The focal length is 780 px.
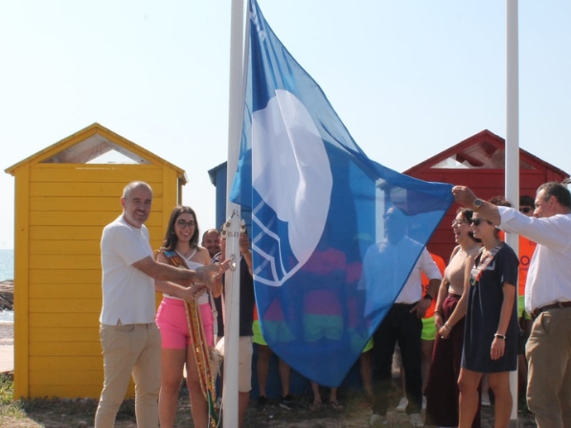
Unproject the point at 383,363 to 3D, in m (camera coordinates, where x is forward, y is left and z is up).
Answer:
(7.21, -0.91, -1.38)

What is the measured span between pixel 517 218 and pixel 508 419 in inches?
69.2

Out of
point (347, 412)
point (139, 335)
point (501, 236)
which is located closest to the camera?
point (139, 335)

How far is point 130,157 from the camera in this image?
816 centimetres

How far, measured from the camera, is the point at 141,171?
26.5 feet

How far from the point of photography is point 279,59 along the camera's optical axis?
5584 millimetres

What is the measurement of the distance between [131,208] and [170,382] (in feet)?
4.80

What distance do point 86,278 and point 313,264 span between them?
139 inches

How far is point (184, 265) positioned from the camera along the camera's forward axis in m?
5.79

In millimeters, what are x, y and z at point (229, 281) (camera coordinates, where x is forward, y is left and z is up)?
(5521, 398, -476)

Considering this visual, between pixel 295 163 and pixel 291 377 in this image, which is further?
pixel 291 377

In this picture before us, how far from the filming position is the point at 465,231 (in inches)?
241

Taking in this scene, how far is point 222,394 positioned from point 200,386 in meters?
0.18

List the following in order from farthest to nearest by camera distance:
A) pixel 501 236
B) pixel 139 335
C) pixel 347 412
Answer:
pixel 347 412 > pixel 501 236 > pixel 139 335

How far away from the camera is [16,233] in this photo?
26.4 ft

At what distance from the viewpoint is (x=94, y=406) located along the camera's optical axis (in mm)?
7638

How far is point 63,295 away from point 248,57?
3.72 m

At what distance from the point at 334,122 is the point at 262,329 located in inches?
61.2

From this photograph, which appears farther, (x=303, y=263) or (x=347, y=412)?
(x=347, y=412)

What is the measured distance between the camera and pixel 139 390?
17.3ft

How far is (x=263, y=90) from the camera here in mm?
5536

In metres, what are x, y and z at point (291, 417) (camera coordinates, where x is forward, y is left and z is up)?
(7.25, -0.06, -1.90)
